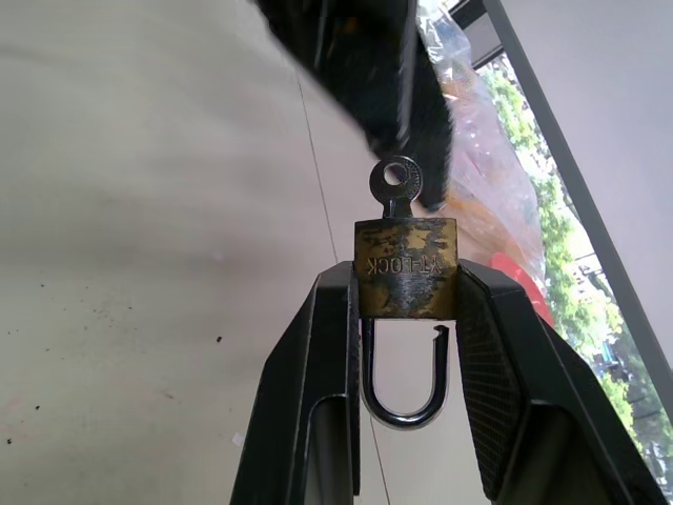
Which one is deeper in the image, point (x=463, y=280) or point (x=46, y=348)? Point (x=46, y=348) lies farther out.
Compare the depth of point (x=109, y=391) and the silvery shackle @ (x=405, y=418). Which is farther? Point (x=109, y=391) is farther.
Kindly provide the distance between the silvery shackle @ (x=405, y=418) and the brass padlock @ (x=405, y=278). Just about 1.3 in.
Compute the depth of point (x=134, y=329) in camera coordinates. It's about 6.7 in away.
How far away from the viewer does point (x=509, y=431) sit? Approximately 2.4 in.
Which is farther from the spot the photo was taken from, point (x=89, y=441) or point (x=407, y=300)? Point (x=89, y=441) lies farther out.
